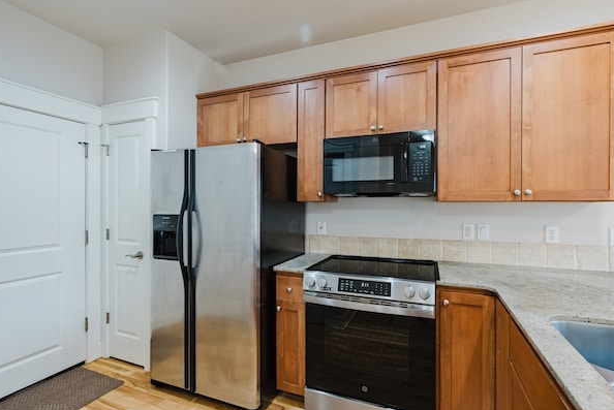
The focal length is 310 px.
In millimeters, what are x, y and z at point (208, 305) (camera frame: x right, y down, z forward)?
(-657, 667, 2054)

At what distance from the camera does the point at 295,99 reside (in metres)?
2.39

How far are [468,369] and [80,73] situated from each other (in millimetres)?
3548

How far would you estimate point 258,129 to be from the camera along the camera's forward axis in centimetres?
252

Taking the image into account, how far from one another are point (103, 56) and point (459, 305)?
3.43 metres

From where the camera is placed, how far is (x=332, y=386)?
1.91 metres

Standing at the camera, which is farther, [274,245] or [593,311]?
[274,245]

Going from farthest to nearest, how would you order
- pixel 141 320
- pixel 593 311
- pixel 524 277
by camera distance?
pixel 141 320
pixel 524 277
pixel 593 311

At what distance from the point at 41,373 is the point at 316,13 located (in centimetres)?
338

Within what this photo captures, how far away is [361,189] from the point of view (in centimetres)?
213

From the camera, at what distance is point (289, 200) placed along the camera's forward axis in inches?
93.7

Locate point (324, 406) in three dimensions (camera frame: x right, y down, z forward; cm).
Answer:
(11, 125, 192)

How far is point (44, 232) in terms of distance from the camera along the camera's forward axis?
2.35 m

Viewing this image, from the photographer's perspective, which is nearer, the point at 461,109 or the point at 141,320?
the point at 461,109

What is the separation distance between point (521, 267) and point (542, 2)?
70.7 inches

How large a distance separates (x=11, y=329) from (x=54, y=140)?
1397 millimetres

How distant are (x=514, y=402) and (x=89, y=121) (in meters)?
3.38

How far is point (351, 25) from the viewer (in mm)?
2409

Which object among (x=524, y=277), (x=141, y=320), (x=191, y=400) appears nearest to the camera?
(x=524, y=277)

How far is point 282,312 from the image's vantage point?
2.08 m

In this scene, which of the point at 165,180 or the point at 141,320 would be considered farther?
the point at 141,320

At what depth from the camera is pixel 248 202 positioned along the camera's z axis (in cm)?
194

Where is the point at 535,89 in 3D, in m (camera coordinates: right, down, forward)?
(1.34, -0.68, 1.79)
